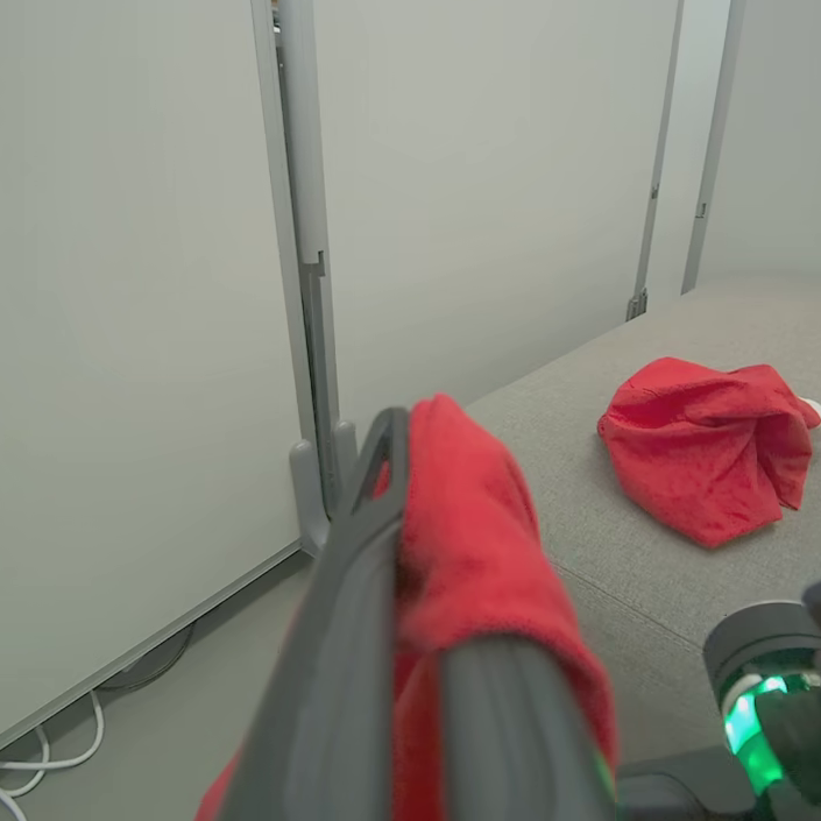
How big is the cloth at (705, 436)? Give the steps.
True size ≈ 15.8 cm
Edges: (639, 371), (781, 512)
Size in pixels = √((781 − 639)² + (512 − 371)²) = 200 px
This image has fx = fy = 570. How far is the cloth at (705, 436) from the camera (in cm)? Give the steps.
Distance from the camera = focal length × true size / size in pixels = 570 × 15.8 / 200 = 45.0 cm
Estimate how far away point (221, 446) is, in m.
0.703
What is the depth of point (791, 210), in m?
1.206
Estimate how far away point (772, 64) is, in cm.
114.3
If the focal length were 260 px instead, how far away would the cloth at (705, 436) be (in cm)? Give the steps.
Distance from the camera = focal length × true size / size in pixels = 260 × 15.8 / 200 = 20.5 cm
